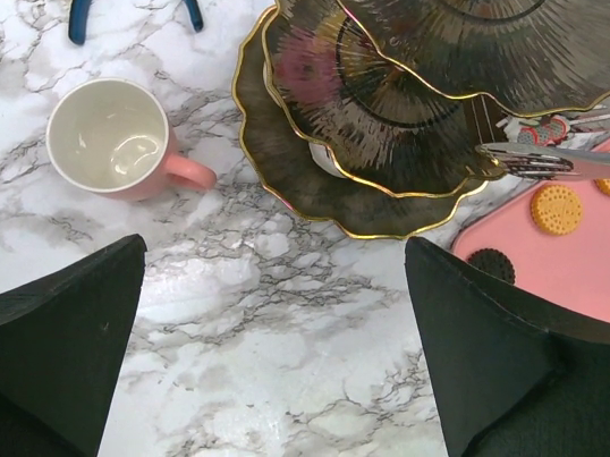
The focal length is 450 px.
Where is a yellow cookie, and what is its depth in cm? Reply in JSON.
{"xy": [556, 202], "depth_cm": 42.0}
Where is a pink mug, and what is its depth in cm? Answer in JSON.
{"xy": [110, 136], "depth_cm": 37.6}
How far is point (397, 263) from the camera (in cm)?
41.2
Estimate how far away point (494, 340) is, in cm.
8.4
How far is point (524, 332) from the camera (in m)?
0.073
